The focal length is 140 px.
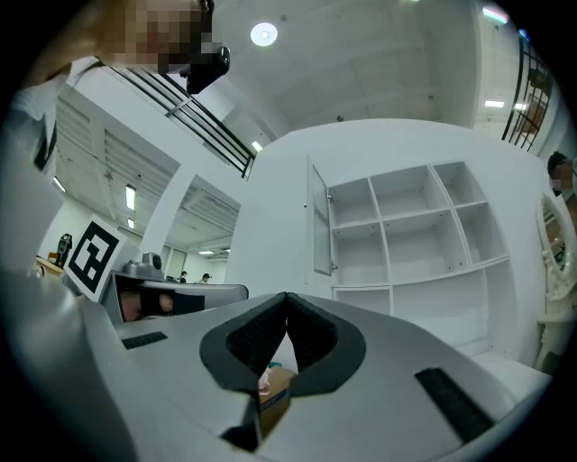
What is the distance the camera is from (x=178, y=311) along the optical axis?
0.269ft

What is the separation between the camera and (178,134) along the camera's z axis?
1.16 m

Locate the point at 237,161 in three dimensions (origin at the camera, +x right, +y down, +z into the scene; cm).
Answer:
(-94.3, -123.9, 227.5)

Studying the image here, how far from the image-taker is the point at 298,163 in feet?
5.48

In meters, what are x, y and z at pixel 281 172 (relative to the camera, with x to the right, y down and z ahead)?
(-0.097, -0.759, 1.782)

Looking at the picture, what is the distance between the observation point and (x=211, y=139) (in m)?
1.84

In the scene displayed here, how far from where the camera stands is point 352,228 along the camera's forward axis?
73.2cm

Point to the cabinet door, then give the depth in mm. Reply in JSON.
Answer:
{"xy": [322, 222], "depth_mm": 641}

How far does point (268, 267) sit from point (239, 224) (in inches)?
33.60

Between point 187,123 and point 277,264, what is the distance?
7.739 ft

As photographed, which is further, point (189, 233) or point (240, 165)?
point (189, 233)

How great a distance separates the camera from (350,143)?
1.33 meters

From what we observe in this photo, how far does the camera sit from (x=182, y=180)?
1233 mm

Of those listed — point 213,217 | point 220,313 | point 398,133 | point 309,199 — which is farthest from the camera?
point 213,217

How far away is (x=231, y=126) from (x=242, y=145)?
0.71 metres

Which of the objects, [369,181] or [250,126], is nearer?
[369,181]

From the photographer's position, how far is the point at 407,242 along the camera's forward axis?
69.2cm

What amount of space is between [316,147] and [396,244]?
1483mm
